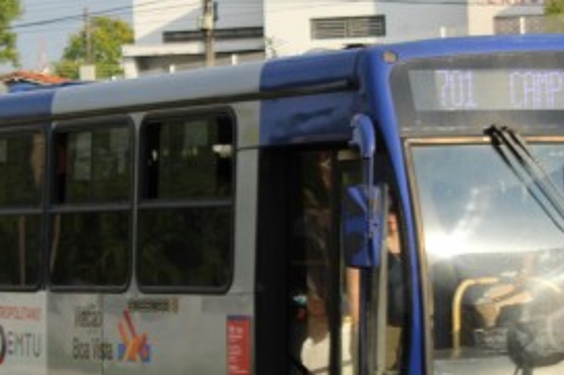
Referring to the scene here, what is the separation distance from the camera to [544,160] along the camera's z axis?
38.8 feet

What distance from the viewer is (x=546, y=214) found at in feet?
38.4

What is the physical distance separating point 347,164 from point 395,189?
0.69m

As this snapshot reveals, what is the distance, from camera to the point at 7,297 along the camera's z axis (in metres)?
15.5

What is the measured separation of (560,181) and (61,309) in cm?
419

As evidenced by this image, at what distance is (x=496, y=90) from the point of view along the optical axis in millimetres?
11944

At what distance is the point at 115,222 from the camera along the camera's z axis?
14295 millimetres

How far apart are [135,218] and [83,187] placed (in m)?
0.75

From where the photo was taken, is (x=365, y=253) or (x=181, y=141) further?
(x=181, y=141)

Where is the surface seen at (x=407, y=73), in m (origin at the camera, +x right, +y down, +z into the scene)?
(0.62, -0.56, 11.86)

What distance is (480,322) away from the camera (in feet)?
37.7

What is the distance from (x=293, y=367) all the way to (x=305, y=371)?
0.45 ft

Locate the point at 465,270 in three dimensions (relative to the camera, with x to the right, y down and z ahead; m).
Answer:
(0.88, 0.40, 11.54)

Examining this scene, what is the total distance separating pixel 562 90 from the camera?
12048mm

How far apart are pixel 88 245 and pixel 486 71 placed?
354 cm

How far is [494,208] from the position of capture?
11.7 meters

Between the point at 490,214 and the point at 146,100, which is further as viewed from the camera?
the point at 146,100

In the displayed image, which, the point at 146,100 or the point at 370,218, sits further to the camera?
the point at 146,100

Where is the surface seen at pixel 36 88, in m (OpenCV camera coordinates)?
(-1.66, -0.68, 16.13)

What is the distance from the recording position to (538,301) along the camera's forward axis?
11.5 m

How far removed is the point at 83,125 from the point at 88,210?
1.80 ft
